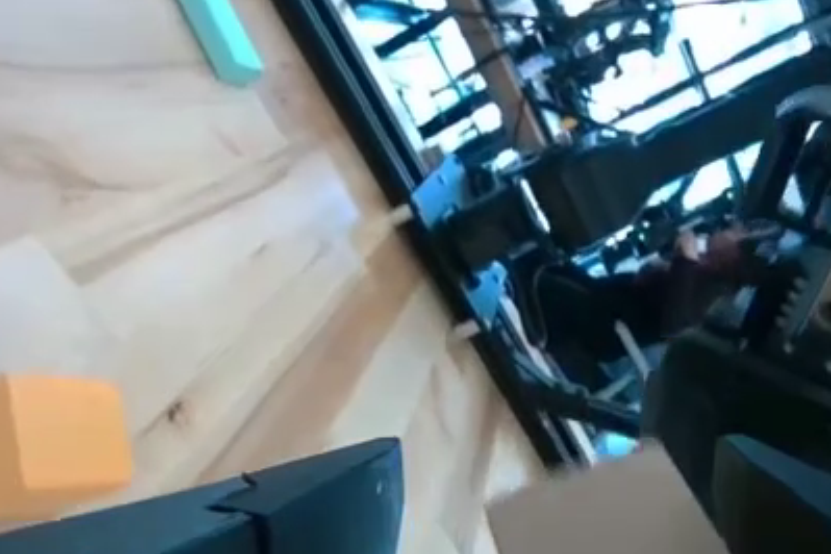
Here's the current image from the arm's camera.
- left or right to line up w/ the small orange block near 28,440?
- left
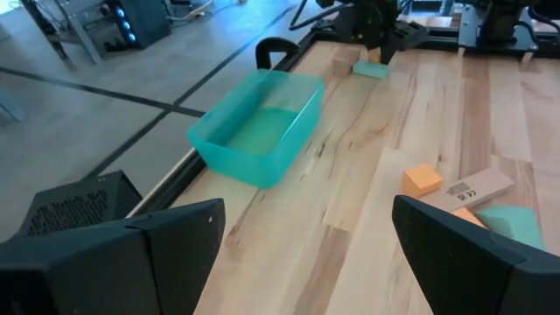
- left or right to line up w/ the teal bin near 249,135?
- left
